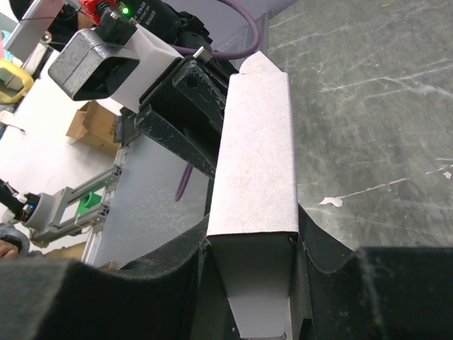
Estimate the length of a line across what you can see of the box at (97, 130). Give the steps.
Real size: about 34.3 cm
Endpoints: (90, 146), (106, 110)
Apparent size = sqrt((106 - 90)^2 + (146 - 110)^2) = 39 px
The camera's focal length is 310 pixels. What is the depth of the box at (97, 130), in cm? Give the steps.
Depth = focal length * real size / apparent size = 310 * 34.3 / 39 = 272.6 cm
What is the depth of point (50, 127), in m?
2.507
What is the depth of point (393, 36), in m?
0.452
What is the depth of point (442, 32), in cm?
40.1
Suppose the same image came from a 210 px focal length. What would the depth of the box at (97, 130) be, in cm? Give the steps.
Depth = focal length * real size / apparent size = 210 * 34.3 / 39 = 184.7 cm
